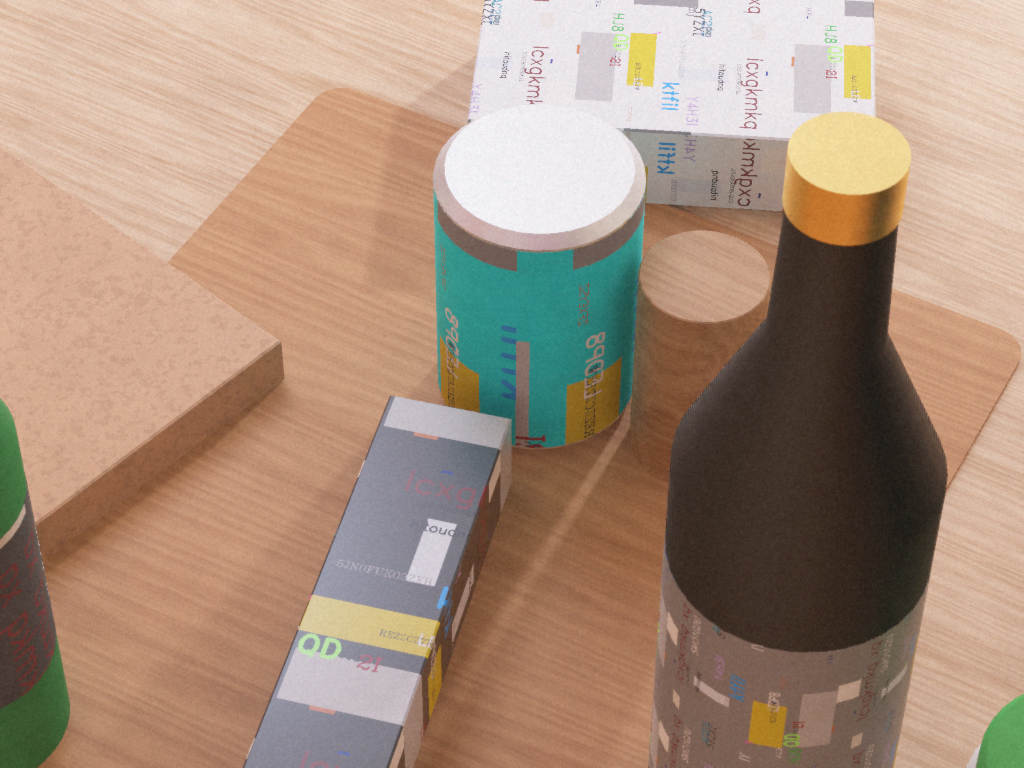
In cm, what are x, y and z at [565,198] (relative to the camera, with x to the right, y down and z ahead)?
(1.8, -6.4, 92.0)

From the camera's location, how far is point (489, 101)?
1.061m

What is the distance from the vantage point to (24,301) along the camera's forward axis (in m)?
1.009

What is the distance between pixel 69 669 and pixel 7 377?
0.123 m

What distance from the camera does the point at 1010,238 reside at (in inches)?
42.06

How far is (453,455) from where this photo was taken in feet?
3.080

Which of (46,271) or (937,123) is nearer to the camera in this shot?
(46,271)

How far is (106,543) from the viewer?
0.958 m

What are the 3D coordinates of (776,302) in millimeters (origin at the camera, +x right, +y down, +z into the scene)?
(68, -21, 685)

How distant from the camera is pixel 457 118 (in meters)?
1.115

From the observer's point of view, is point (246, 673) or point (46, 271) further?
point (46, 271)

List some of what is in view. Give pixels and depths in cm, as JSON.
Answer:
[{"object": "bottle", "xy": [804, 494], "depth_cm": 70.4}, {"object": "can", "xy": [538, 271], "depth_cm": 91.6}]

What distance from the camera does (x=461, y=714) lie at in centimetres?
90.8

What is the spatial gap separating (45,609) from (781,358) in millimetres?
285

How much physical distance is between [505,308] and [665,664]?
0.612 ft

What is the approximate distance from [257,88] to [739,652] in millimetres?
462

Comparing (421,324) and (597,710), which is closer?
(597,710)

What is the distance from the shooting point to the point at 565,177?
92.7cm
